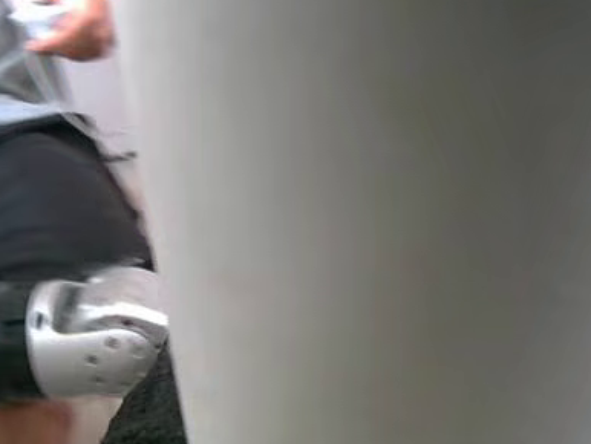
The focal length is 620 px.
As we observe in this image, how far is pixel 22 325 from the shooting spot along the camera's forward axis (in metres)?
0.279

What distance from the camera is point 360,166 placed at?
42mm

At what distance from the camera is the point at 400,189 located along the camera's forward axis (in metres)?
0.042

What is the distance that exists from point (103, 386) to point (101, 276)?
0.184 ft

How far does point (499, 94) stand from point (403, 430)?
28 millimetres

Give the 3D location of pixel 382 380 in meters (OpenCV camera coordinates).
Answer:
(0.007, 0.013, 0.048)

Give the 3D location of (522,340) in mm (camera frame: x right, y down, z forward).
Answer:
(17, 9, 46)

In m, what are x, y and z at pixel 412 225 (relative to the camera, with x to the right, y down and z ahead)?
(0.008, 0.000, 0.043)

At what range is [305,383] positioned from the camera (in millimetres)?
51

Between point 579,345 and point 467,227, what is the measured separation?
1.4 cm

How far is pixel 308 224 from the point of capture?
0.045 metres

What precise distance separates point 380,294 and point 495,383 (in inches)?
0.47

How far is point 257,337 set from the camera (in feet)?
0.168

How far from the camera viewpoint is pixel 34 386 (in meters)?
0.274

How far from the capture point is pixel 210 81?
0.146 feet

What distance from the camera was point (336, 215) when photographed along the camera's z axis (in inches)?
1.73

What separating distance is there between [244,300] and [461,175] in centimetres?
2.1
